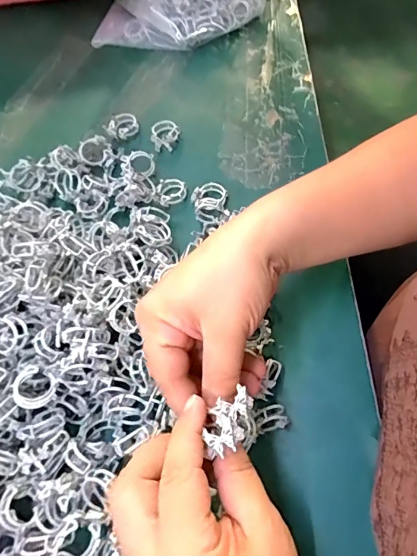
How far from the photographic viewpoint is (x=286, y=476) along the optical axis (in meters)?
0.294

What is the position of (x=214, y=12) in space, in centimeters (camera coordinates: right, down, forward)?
(1.2, -28.7, 43.2)

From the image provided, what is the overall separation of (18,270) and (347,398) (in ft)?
0.843

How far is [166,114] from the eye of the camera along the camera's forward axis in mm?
431

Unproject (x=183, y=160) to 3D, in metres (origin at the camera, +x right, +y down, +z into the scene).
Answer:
(-0.017, -0.117, 0.410)

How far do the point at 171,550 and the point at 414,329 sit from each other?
158 mm

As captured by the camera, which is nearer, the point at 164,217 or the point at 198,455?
the point at 198,455

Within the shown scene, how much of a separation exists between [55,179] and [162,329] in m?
0.242

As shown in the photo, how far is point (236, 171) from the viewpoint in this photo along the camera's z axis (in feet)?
1.281

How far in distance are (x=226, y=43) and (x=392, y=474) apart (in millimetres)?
452

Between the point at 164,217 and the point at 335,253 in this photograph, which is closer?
the point at 335,253

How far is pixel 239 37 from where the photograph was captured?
0.453m

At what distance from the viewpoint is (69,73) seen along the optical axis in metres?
0.482

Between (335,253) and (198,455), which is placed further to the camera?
(335,253)

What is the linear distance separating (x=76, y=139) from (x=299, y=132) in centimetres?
22.6

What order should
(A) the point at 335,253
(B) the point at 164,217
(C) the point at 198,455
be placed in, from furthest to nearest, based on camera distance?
(B) the point at 164,217 → (A) the point at 335,253 → (C) the point at 198,455

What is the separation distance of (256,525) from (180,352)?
0.094m

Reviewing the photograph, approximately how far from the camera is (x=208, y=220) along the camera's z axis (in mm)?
370

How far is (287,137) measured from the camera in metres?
0.389

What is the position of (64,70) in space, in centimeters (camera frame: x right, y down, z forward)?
(-14.5, -22.9, 48.4)

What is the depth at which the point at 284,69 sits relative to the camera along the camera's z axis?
0.422 m

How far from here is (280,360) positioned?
319 mm

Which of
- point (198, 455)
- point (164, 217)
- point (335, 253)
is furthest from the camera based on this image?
point (164, 217)
